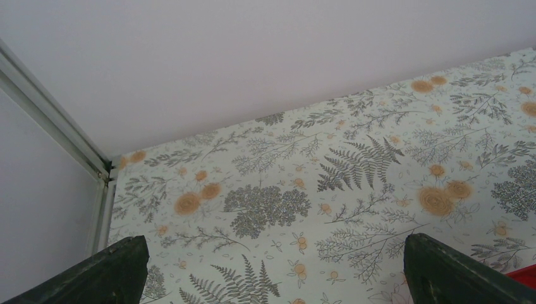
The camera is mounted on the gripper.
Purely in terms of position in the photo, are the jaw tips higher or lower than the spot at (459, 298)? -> Higher.
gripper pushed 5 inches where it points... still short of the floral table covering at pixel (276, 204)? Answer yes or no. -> Yes.
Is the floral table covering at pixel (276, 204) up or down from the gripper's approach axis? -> Down.
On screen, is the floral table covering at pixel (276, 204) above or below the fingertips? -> Above.
